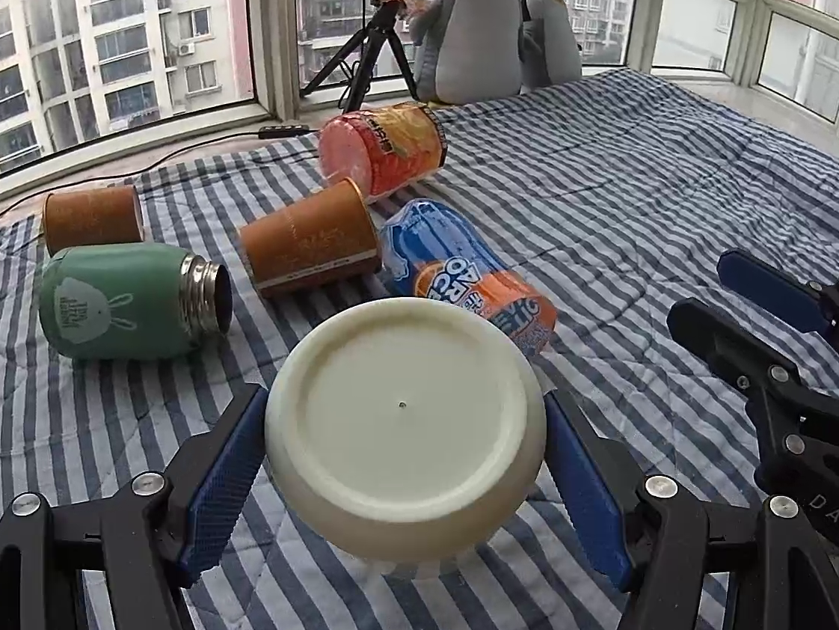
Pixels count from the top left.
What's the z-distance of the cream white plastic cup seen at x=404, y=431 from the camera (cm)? 10 cm
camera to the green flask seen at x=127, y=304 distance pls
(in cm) 23 cm
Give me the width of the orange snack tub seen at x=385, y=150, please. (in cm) 8 cm
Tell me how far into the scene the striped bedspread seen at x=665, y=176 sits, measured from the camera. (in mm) 498 mm
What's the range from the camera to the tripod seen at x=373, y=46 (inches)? 22 in
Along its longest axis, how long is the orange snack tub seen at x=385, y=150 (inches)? 5 in
